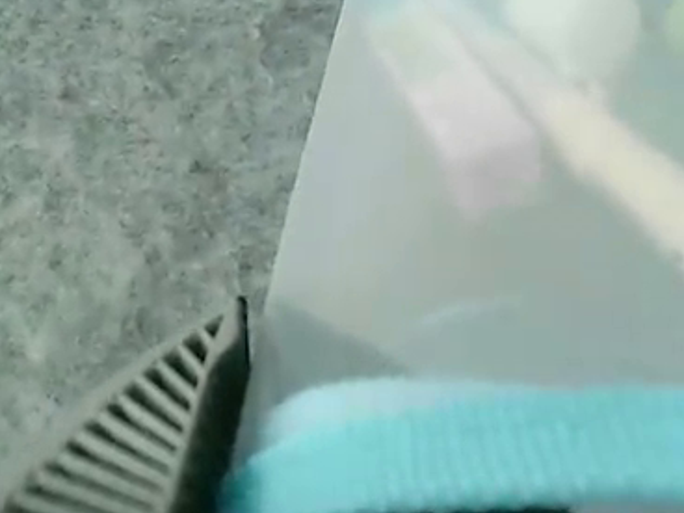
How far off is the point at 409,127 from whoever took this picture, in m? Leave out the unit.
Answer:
0.182
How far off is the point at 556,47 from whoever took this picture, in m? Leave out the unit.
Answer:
0.185
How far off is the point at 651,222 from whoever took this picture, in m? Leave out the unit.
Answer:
0.166
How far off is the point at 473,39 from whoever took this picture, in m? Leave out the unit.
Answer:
0.189
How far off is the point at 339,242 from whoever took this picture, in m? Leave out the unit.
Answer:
0.173
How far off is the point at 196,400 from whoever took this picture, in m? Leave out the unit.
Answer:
0.098
